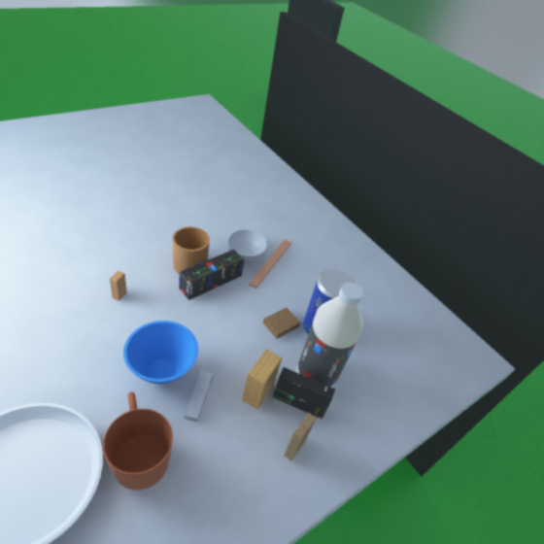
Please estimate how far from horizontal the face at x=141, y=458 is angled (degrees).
0°
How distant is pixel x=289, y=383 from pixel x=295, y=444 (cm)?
8.9 centimetres
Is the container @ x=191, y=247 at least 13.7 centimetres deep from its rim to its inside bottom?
No
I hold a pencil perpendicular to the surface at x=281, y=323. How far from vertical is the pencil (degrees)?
0°
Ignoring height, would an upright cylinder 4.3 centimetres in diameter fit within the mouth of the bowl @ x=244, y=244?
Yes
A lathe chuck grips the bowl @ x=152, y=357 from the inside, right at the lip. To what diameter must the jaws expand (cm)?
9.9 centimetres
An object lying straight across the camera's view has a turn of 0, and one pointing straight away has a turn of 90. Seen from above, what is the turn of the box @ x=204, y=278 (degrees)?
40°
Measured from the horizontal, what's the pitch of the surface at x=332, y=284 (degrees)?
0°
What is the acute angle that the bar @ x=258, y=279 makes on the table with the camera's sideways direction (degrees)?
63°
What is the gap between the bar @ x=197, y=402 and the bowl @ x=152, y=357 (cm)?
2.5 centimetres
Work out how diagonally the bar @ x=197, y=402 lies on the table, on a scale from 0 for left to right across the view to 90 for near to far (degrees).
78°
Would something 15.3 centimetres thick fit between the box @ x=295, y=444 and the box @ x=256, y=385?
No
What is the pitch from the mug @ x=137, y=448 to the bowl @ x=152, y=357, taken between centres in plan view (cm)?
14.1 centimetres
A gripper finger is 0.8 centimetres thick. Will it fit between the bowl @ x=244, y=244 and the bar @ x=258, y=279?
Yes
